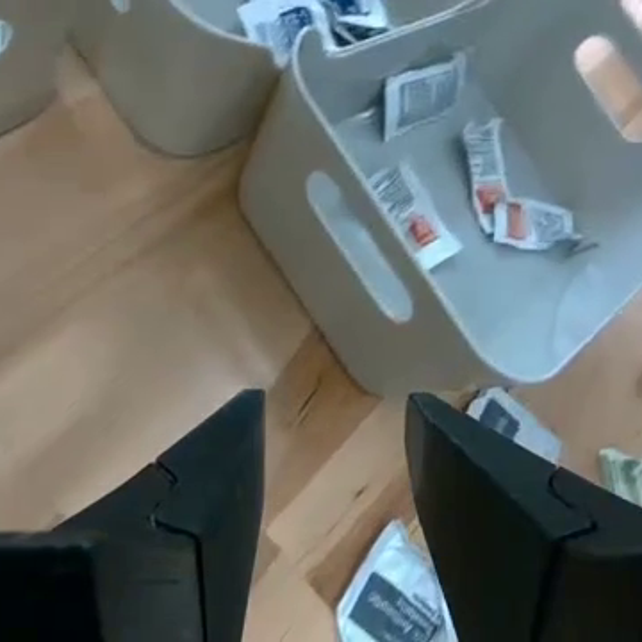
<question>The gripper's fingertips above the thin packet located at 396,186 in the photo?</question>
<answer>no</answer>
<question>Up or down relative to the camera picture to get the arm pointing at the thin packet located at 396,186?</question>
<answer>up</answer>
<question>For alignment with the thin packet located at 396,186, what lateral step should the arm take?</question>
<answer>4.5 centimetres right</answer>
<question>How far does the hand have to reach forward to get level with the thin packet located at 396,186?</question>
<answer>around 19.4 centimetres</answer>
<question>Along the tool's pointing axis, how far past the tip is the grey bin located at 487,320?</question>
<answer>around 16.9 centimetres</answer>
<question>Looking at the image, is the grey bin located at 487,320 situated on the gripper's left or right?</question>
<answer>right</answer>
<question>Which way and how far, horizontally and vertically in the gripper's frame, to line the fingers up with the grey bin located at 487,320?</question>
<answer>8.9 centimetres right / 3.8 centimetres down</answer>
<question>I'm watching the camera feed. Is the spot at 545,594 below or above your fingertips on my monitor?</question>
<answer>below</answer>
